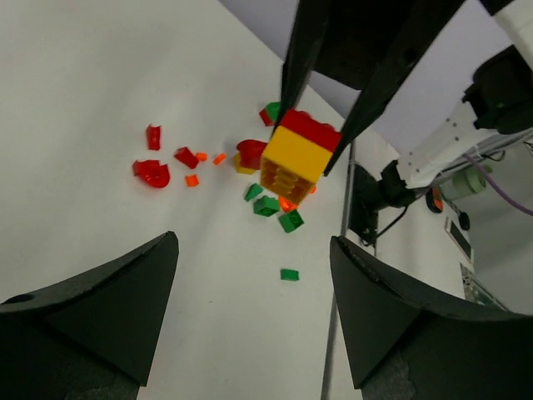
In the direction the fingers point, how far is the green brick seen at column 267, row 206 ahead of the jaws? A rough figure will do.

approx. 25 cm

